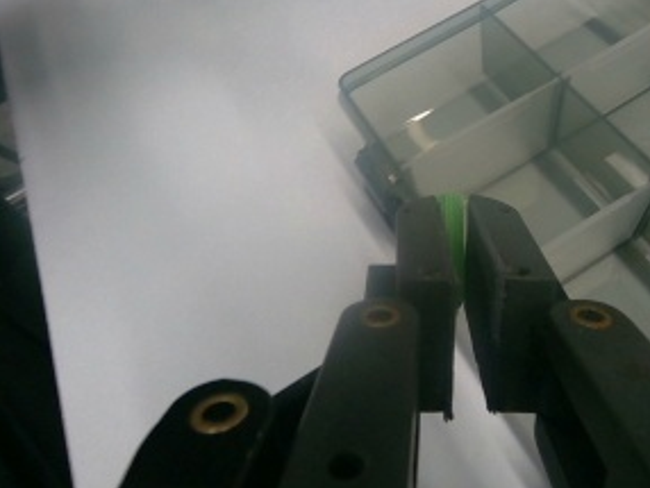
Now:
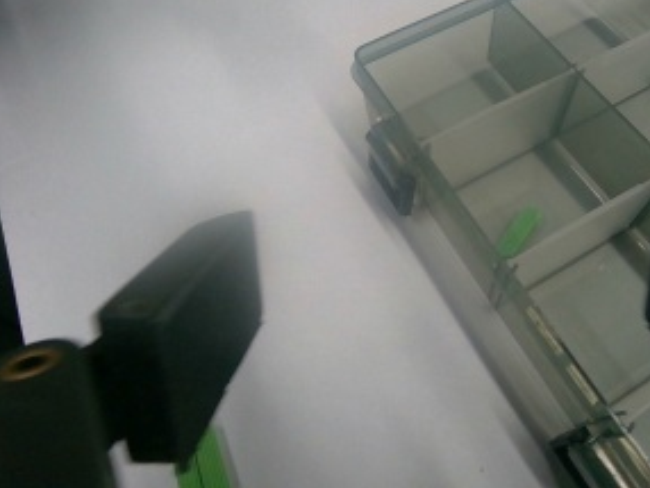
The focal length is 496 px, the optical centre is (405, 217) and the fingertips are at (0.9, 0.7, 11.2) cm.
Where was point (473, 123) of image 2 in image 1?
[455, 143]
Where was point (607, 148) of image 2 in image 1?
[602, 156]
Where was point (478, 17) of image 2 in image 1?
[464, 32]
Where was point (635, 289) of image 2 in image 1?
[644, 304]
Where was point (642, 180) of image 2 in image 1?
[634, 188]
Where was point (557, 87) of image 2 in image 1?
[544, 98]
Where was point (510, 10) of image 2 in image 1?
[495, 22]
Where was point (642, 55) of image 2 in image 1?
[637, 55]
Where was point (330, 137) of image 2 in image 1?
[330, 161]
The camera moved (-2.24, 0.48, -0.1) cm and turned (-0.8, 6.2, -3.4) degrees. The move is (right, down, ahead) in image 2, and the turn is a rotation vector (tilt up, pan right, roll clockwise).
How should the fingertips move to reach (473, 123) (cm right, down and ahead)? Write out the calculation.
In image 1: (455, 143)
Lens distortion: small
Without the rotation = (455, 143) rotated by (0.8, -6.2, 3.4) degrees = (406, 138)
Parallax in x = 406 - 473 = -67 px
Pixels from centre = 406 - 405 = 1 px
Depth = (focal length · move right - pixels from centre · move ahead) / parallax = (496 · (-2.24) - 1 · (-0.1)) / (-67) = (-1111.04 - (-0.1)) / (-67) = -1110.94 / (-67) = 16.6 cm
Right of the camera = (x - centre x) · depth / focal length = (473 - 405) · 16.6 / 496 = 2.3 cm
Down from the camera = (y - centre y) · depth / focal length = (123 - 217) · 16.6 / 496 = -3.1 cm
Offset = (right, down, depth) - fingertips = (2.3, -3.1, 16.6) - (0.9, 0.7, 11.2) = (1.4, -3.8, 5.4) cm
Is that point where the fingertips would close? no
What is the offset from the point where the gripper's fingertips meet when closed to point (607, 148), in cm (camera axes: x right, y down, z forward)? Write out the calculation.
In image 1: (602, 156)
Lens distortion: small
Without the rotation = (602, 156) rotated by (0.8, -6.2, 3.4) degrees = (546, 161)
Parallax in x = 546 - 607 = -61 px
Pixels from centre = 546 - 405 = 141 px
Depth = (focal length · move right - pixels from centre · move ahead) / parallax = (496 · (-2.24) - 141 · (-0.1)) / (-61) = (-1111.04 - (-14.1)) / (-61) = -1096.94 / (-61) = 18.0 cm
Right of the camera = (x - centre x) · depth / focal length = (607 - 405) · 18.0 / 496 = 7.3 cm
Down from the camera = (y - centre y) · depth / focal length = (148 - 217) · 18.0 / 496 = -2.5 cm
Offset = (right, down, depth) - fingertips = (7.3, -2.5, 18.0) - (0.9, 0.7, 11.2) = (6.4, -3.2, 6.8) cm
Is that point where the fingertips would close? no
